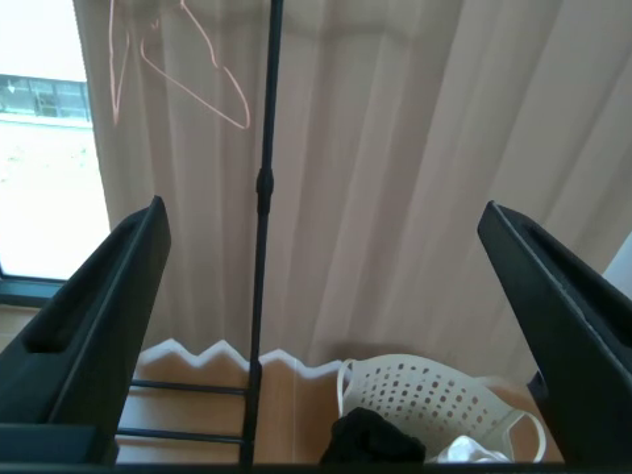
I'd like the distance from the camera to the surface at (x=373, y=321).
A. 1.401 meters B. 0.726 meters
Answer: A
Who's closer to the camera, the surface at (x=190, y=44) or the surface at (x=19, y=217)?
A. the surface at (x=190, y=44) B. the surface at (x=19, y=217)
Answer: A
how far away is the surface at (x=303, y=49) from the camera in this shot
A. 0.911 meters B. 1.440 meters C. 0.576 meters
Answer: A
